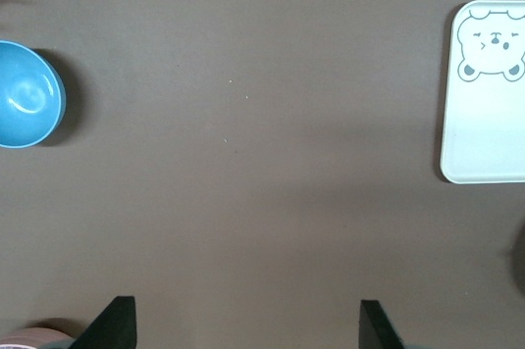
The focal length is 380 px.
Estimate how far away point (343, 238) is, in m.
0.608
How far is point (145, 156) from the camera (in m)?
0.561
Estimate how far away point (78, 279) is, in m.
0.596
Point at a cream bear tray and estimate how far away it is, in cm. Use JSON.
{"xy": [515, 86], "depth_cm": 56.8}
